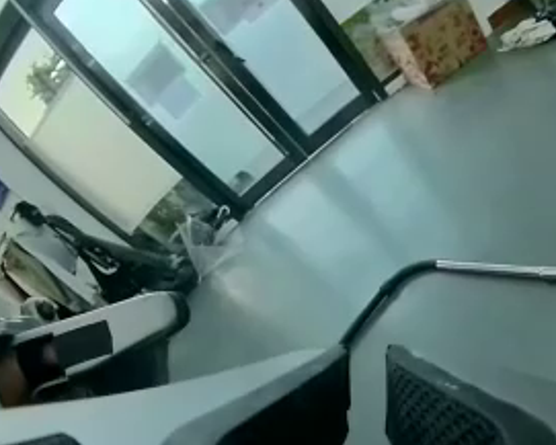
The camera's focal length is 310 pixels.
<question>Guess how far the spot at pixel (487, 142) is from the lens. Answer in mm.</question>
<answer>1171 millimetres</answer>
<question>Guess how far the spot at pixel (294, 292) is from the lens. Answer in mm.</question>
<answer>1565 millimetres</answer>
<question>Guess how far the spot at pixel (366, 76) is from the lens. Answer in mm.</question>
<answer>2253 millimetres</answer>
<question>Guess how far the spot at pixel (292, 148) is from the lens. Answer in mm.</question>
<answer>2557 millimetres</answer>
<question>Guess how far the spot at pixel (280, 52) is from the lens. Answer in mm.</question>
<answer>2193 millimetres</answer>
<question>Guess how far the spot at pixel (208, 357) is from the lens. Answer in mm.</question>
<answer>1788 millimetres</answer>
